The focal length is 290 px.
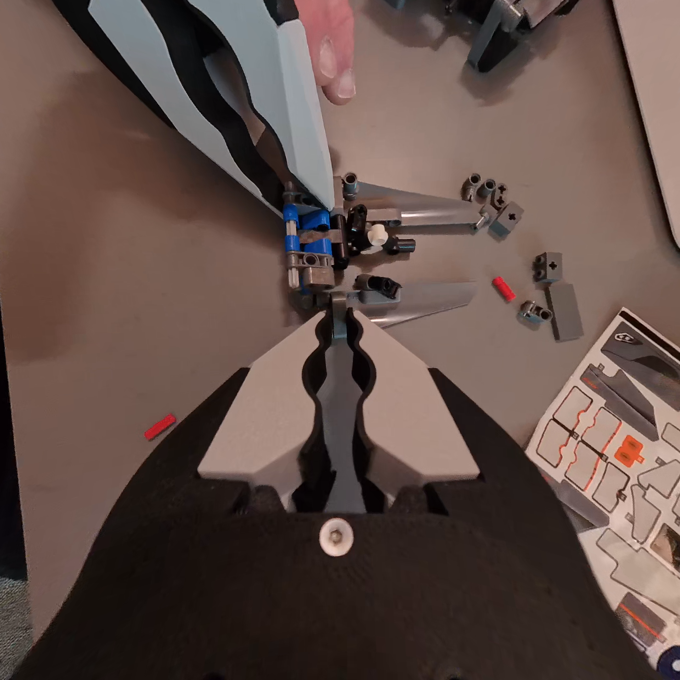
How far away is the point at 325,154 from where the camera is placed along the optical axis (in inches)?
4.84

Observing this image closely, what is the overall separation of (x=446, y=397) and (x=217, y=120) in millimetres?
142

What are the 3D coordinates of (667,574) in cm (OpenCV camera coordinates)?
(17.6, 12.7, 15.4)

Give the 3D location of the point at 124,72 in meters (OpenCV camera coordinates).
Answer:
(-0.087, -0.109, 0.116)

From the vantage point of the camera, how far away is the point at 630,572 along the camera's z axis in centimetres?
15.3

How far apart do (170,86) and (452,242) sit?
5.96 inches

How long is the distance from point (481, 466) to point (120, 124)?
233mm

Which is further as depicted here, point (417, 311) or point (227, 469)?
point (417, 311)

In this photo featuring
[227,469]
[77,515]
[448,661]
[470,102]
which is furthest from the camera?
[470,102]

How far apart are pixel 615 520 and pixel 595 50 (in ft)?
0.953

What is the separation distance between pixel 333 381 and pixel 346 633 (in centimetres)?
11.9

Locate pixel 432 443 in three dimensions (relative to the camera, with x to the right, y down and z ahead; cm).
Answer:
(2.3, 2.5, 7.0)

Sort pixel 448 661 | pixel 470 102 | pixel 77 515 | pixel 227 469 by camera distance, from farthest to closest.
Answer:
pixel 470 102 → pixel 77 515 → pixel 227 469 → pixel 448 661

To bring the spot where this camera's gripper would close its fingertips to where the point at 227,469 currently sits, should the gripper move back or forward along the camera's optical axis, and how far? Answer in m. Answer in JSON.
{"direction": "back", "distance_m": 0.089}

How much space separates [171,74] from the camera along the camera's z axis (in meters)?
0.110

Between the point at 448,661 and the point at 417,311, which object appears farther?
the point at 417,311

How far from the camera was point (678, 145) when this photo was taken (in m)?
0.183

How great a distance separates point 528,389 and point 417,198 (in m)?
0.128

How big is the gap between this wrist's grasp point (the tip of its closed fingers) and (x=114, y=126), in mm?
162

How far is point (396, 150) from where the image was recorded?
0.560 feet

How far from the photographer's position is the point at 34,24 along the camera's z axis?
6.20 inches

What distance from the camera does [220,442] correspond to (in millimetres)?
70

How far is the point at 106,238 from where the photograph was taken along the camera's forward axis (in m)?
0.153

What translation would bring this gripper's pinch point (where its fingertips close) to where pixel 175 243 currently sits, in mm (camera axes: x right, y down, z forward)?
(-90, -38, 3)

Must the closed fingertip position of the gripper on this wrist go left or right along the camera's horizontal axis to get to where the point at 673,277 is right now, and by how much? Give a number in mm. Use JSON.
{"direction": "right", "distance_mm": 208}

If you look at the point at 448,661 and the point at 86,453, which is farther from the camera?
the point at 86,453

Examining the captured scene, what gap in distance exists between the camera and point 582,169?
18.0 cm
